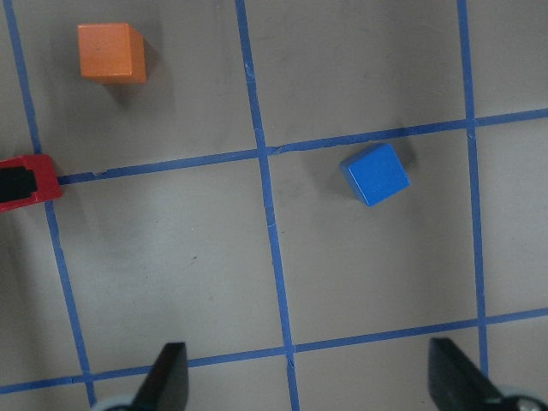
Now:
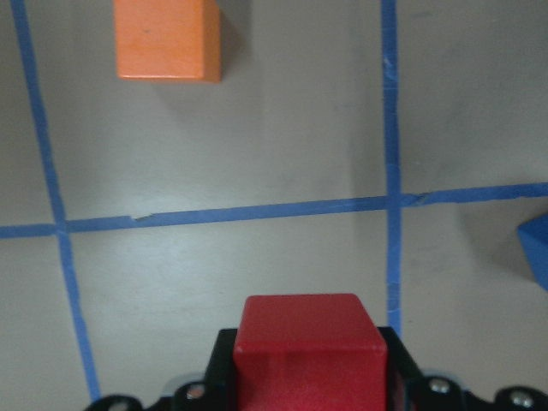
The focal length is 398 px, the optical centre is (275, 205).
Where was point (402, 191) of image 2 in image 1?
[266, 145]
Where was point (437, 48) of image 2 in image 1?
[276, 57]
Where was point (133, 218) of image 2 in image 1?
[94, 173]
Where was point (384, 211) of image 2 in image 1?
[257, 159]
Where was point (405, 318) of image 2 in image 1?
[279, 230]
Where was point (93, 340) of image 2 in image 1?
[68, 264]
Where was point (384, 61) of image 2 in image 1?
[245, 66]
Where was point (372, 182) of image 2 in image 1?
[247, 140]
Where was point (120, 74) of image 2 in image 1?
[82, 75]
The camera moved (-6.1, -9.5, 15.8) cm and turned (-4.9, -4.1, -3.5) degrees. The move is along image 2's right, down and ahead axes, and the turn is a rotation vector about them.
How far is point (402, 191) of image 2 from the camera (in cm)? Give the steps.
Match in image 1: (266, 145)
Lens distortion: small
Without the rotation = (266, 145) rotated by (4.9, 4.1, 3.5) degrees = (299, 110)
Parallax in x = 299 - 402 = -103 px
Pixels from centre = 299 - 275 = 24 px
Depth = (focal length * move right - pixels from centre * move ahead) / parallax = (398 * (-6.1) - 24 * 15.8) / (-103) = (-2427.8 - 379.2) / (-103) = -2807 / (-103) = 27.3 cm
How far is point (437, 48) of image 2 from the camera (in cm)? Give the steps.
Match in image 1: (276, 57)
Lens distortion: small
Without the rotation = (276, 57) rotated by (4.9, 4.1, 3.5) degrees = (316, 18)
Parallax in x = 316 - 437 = -121 px
Pixels from centre = 316 - 275 = 41 px
Depth = (focal length * move right - pixels from centre * move ahead) / parallax = (398 * (-6.1) - 41 * 15.8) / (-121) = (-2427.8 - 647.8) / (-121) = -3075.6 / (-121) = 25.4 cm
